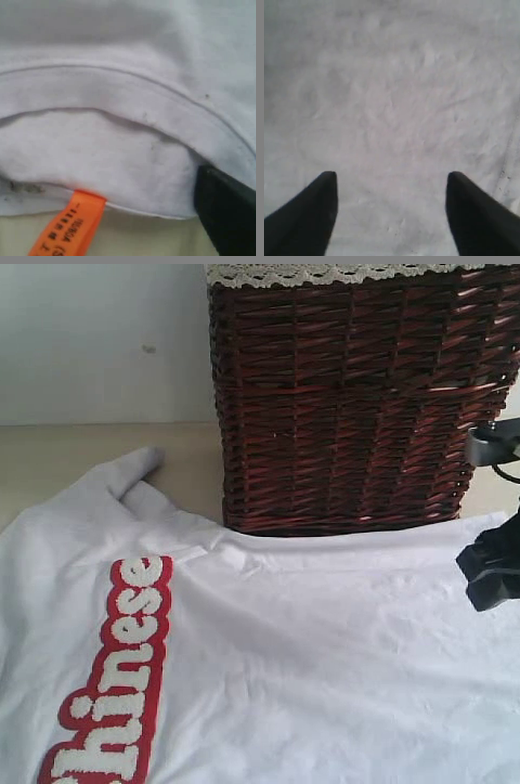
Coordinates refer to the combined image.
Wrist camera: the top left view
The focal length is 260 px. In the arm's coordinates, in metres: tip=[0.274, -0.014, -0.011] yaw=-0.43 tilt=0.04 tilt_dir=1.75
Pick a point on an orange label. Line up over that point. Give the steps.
Orange label: at (65, 227)
Where the gripper would land: (94, 186)
Gap right in the picture ≈ -0.010 m
Gap up in the picture ≈ 0.004 m
Picture right, in the arm's axes = (cos(yaw), sin(yaw)) = (cos(-0.43), sin(-0.43)) = (0.909, -0.417)
Picture up, in the arm's axes = (-sin(yaw), cos(yaw)) = (0.417, 0.909)
Move = gap right × picture right + gap up × picture up = -0.010 × (0.909, -0.417) + 0.004 × (0.417, 0.909) = (-0.007, 0.008) m
New position = tip + move = (0.274, -0.014) + (-0.007, 0.008) = (0.267, -0.006) m
Length of the move = √((-0.007)² + 0.008²) = 0.011 m
Lined up before the move (within 0.02 m)? 0.011 < 0.02, so yes
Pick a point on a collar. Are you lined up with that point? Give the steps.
Collar: at (81, 85)
Where the gripper would land: (94, 186)
Gap right in the picture ≈ -0.006 m
Gap up in the picture ≈ 0.046 m
Picture right, in the arm's axes = (cos(yaw), sin(yaw)) = (cos(-0.43), sin(-0.43)) = (0.909, -0.417)
Picture up, in the arm's axes = (-sin(yaw), cos(yaw)) = (0.417, 0.909)
Move = gap right × picture right + gap up × picture up = -0.006 × (0.909, -0.417) + 0.046 × (0.417, 0.909) = (0.014, 0.044) m
New position = tip + move = (0.274, -0.014) + (0.014, 0.044) = (0.288, 0.030) m
Length of the move = √(0.014² + 0.044²) = 0.046 m
Lined up (within 0.02 m)? 0.046 ≥ 0.02, so no
